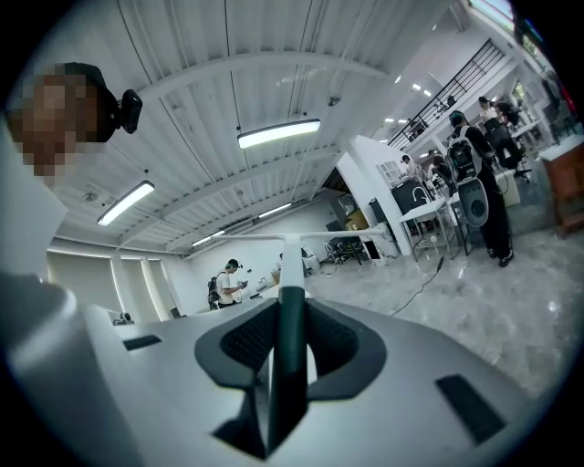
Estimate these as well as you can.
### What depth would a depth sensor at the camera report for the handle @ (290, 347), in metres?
0.07m

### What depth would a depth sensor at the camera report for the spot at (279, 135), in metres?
1.53m

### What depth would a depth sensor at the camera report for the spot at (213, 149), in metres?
1.56m

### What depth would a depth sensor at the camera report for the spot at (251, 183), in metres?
2.88m

